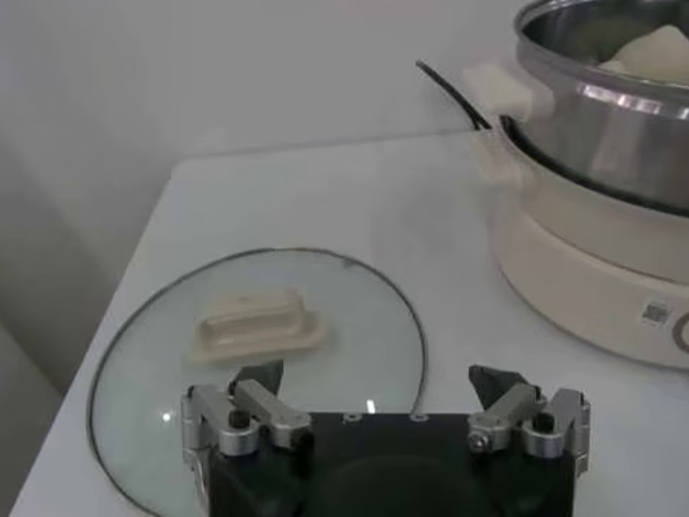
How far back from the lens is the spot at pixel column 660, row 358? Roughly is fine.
0.36 m
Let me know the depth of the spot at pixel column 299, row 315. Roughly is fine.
0.38 m
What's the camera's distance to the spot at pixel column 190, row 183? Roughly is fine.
0.63 m
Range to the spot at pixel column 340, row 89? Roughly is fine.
0.64 m
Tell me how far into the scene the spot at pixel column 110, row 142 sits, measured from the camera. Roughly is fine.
0.66 m
